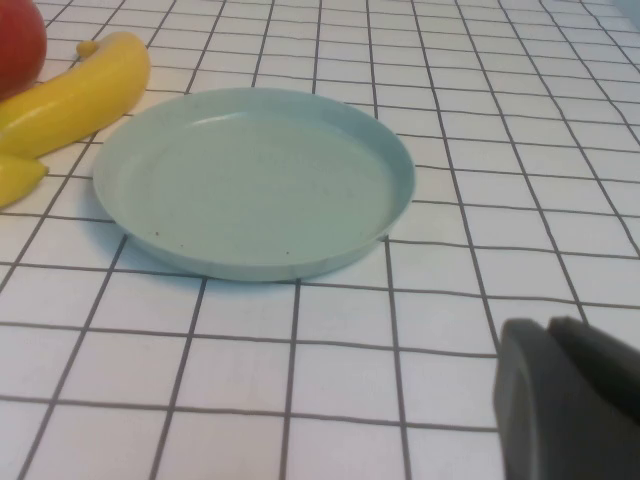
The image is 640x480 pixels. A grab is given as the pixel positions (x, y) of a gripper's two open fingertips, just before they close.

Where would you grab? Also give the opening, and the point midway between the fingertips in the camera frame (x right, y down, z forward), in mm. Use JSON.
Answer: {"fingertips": [[53, 214], [165, 205]], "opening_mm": 61, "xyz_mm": [-118, -25, 348]}

